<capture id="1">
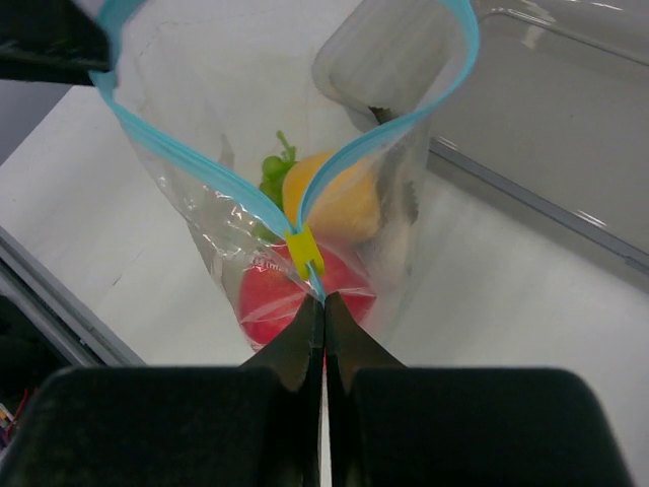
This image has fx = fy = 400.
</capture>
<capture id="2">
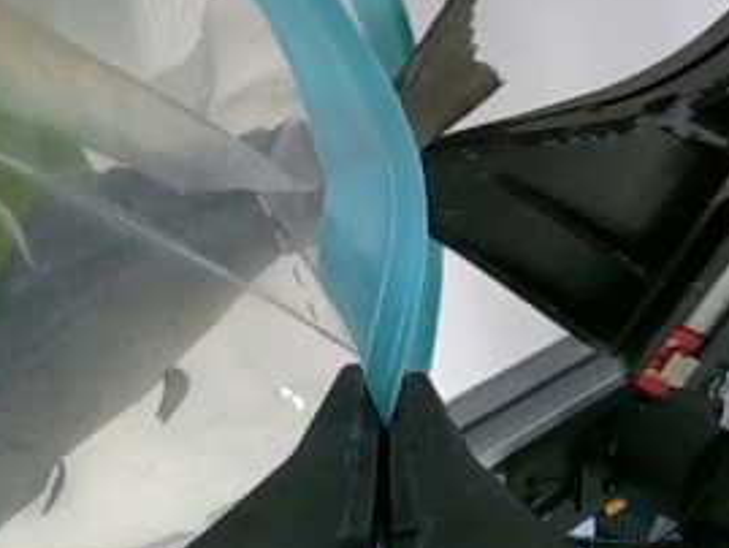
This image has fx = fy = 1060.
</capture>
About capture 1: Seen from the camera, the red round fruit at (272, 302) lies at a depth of 0.192 m.
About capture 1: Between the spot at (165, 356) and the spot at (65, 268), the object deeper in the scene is the spot at (65, 268).
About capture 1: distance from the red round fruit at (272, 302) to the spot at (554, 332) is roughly 0.263 m
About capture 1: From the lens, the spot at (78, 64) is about 0.159 m away.
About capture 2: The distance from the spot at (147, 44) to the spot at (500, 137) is 0.160 m.
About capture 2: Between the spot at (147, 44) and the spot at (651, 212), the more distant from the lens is the spot at (147, 44).
